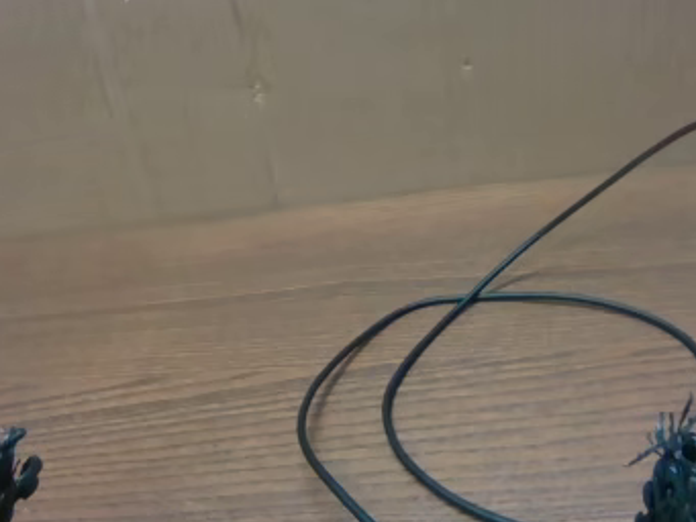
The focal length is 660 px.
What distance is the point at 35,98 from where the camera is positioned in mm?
642

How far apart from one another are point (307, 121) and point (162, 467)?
13.81 inches

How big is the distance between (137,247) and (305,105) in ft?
0.701

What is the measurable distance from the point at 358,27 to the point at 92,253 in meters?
0.338

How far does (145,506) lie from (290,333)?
15.4 centimetres

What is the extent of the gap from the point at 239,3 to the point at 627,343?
0.419 m

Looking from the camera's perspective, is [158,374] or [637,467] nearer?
[637,467]

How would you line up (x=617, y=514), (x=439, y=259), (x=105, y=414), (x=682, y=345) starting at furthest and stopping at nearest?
(x=439, y=259) → (x=105, y=414) → (x=682, y=345) → (x=617, y=514)

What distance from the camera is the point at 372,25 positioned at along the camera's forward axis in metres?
0.566

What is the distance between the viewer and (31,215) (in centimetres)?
70.8

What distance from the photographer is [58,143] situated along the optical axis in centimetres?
66.2

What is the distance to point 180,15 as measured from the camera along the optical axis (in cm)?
58.3

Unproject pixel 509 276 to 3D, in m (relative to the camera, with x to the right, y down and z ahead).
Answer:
(0.116, 0.010, 0.481)

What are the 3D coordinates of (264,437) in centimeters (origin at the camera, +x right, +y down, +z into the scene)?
(-4.8, 10.0, 38.2)

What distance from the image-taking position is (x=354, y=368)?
0.423 meters

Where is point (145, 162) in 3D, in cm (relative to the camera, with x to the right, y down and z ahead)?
(-20.4, -10.0, 65.9)

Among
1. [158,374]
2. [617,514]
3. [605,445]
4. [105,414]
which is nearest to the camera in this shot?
[617,514]

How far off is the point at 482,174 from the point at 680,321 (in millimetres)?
256

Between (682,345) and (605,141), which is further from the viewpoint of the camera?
(605,141)

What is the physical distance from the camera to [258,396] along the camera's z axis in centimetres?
41.4

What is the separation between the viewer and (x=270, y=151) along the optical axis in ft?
2.086

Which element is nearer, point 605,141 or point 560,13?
point 560,13

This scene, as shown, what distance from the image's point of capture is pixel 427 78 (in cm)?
58.2
